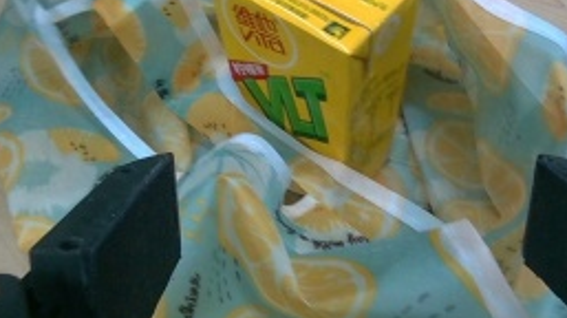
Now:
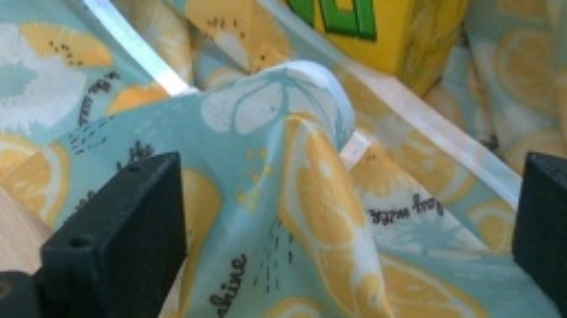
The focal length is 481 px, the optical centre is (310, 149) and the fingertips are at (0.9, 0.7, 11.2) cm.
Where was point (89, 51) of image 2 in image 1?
[100, 149]
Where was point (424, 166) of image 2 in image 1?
[361, 217]
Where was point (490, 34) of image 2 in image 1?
[422, 124]
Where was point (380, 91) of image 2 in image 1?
[331, 170]
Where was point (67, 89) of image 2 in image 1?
[82, 179]
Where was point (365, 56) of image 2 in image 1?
[322, 150]
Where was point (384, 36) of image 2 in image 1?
[334, 139]
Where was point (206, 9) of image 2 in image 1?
[202, 117]
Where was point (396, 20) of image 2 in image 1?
[340, 129]
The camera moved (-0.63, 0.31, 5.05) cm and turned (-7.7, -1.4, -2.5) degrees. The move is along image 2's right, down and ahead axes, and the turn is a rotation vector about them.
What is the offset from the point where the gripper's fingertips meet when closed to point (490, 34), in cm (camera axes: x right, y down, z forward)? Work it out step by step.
Same point in image 1: (422, 124)
Lens distortion: small
Without the rotation = (422, 124) rotated by (7.7, 1.4, 2.5) degrees = (439, 63)
Shift in x = 439 - 490 = -51 px
Pixels from centre = 439 - 310 = 129 px
Depth = (focal length * move right - pixels from centre * move ahead) / shift = (481 * (-0.63) - 129 * 5.05) / (-51) = (-303.03 - 651.45) / (-51) = -954.48 / (-51) = 18.7 cm
Right of the camera = (x - centre x) * depth / focal length = (490 - 310) * 18.7 / 481 = 7.0 cm
Down from the camera = (y - centre y) * depth / focal length = (34 - 149) * 18.7 / 481 = -4.5 cm
Offset = (right, down, depth) - fingertips = (7.0, -4.5, 18.7) - (0.9, 0.7, 11.2) = (6.1, -5.2, 7.5) cm
Between the fingers? no
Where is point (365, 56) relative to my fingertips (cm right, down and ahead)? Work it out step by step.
Same point in image 1: (322, 150)
Lens distortion: small
Without the rotation = (322, 150) rotated by (7.7, 1.4, 2.5) degrees = (335, 86)
Shift in x = 335 - 365 = -30 px
Pixels from centre = 335 - 310 = 25 px
Depth = (focal length * move right - pixels from centre * move ahead) / shift = (481 * (-0.63) - 25 * 5.05) / (-30) = (-303.03 - 126.25) / (-30) = -429.28 / (-30) = 14.3 cm
Right of the camera = (x - centre x) * depth / focal length = (365 - 310) * 14.3 / 481 = 1.6 cm
Down from the camera = (y - centre y) * depth / focal length = (56 - 149) * 14.3 / 481 = -2.8 cm
Offset = (right, down, depth) - fingertips = (1.6, -2.8, 14.3) - (0.9, 0.7, 11.2) = (0.7, -3.5, 3.1) cm
Between the fingers? no
